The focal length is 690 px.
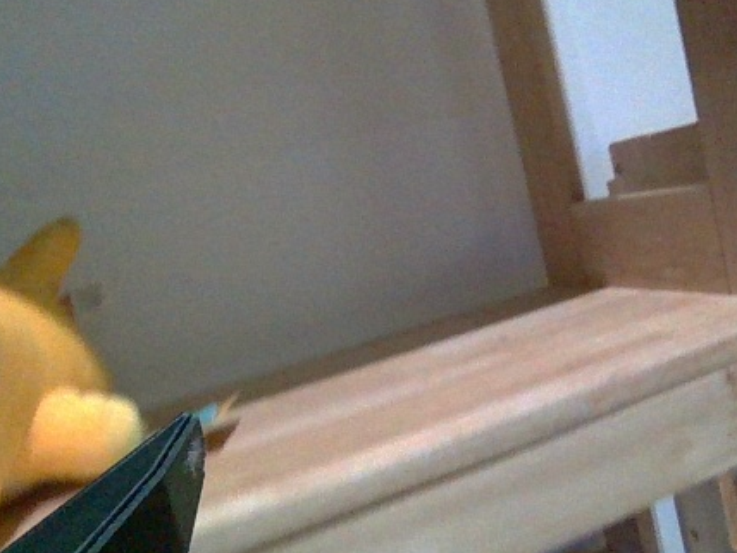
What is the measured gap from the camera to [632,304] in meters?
0.466

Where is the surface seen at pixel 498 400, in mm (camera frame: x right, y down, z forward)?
(64, 60, 330)

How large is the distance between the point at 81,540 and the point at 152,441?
0.020 m

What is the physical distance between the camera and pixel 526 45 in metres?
0.619

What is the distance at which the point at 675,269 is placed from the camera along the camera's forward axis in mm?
457

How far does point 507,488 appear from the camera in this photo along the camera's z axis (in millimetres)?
310

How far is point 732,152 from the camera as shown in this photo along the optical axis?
376 millimetres

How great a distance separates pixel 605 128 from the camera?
61.8 cm

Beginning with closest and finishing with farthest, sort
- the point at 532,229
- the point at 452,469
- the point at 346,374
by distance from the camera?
1. the point at 452,469
2. the point at 346,374
3. the point at 532,229

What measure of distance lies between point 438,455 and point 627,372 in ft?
0.341

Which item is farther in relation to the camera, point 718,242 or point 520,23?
point 520,23

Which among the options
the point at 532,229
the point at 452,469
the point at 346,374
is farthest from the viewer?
the point at 532,229

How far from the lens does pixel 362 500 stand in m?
0.291

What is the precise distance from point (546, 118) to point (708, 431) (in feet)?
1.173

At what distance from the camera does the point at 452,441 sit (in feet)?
0.997

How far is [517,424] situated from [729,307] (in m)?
0.167

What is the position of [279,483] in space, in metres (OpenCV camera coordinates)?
(-0.037, 0.087, 0.292)

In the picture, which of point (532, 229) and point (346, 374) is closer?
point (346, 374)

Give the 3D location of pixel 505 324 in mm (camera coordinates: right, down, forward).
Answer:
(105, 37, 515)

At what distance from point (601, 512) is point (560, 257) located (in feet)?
1.115

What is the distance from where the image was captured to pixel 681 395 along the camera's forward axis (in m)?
0.331

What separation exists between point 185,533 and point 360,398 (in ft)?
1.009
